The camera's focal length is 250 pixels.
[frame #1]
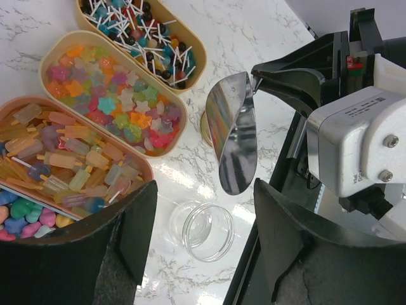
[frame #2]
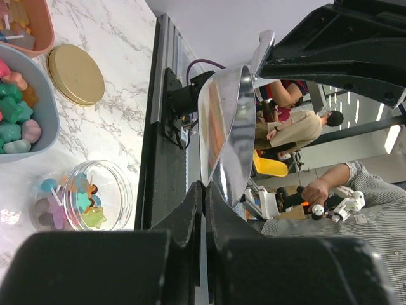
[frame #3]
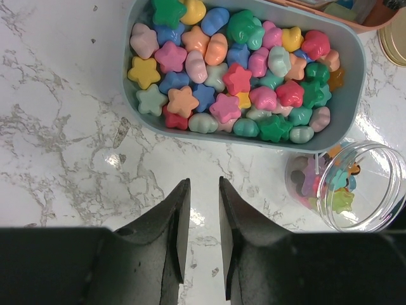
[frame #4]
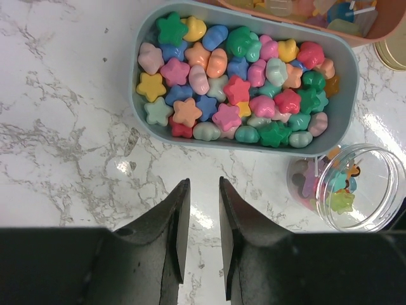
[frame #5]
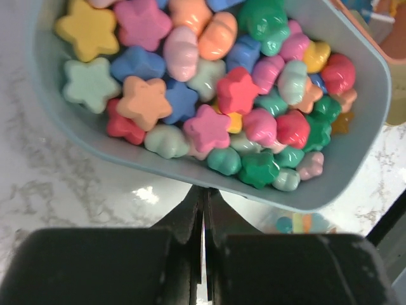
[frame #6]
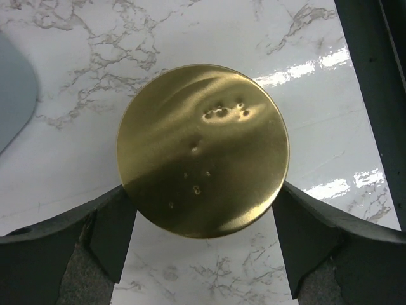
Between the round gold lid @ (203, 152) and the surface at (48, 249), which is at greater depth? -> It would be the round gold lid @ (203, 152).
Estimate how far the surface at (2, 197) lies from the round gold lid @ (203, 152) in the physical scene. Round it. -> It's about 20 cm.
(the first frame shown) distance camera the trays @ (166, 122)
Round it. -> About 37 cm.
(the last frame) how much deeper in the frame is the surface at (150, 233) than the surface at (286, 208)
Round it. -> Looks like 7 cm.
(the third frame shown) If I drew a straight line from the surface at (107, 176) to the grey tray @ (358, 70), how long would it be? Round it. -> I get 23 cm.
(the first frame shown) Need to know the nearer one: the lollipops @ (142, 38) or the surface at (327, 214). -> Should be the lollipops @ (142, 38).
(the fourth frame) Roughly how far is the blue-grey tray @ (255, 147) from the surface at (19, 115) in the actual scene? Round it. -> Approximately 19 cm.
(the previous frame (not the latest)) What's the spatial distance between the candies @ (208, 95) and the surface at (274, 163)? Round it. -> Roughly 6 cm in a straight line.
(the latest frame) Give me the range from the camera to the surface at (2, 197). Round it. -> The surface at (2, 197) sits about 21 cm away.
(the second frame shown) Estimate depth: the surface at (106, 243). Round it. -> Its depth is about 3 cm.
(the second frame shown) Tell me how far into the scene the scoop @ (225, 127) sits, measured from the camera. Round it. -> Maybe 14 cm.
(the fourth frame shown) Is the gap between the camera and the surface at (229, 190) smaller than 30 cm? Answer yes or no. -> Yes.
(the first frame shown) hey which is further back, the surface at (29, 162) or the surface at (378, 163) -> The surface at (29, 162).
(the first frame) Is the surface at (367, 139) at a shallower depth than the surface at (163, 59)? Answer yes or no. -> Yes.
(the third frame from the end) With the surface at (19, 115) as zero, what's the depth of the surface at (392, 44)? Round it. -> 5 cm.
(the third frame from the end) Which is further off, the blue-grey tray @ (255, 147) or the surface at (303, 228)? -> The more distant is the surface at (303, 228).
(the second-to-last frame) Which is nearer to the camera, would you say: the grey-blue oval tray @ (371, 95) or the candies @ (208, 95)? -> Looks like the candies.
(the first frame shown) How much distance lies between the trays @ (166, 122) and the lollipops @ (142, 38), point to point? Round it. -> Around 13 cm.
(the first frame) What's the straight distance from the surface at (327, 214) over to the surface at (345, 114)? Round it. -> Looks like 56 cm.
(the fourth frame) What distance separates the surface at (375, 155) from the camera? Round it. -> The surface at (375, 155) sits about 29 cm away.
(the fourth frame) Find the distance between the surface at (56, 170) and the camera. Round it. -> The surface at (56, 170) sits about 21 cm away.
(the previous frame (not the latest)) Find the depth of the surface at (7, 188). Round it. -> About 12 cm from the camera.
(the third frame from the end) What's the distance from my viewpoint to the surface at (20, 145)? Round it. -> Close to 20 cm.
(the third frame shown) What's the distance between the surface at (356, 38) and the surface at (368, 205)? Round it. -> About 20 cm, straight-line.
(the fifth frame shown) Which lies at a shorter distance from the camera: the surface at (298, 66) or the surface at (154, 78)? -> The surface at (154, 78) sits closer.
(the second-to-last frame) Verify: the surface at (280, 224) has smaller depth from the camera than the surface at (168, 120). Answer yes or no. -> No.
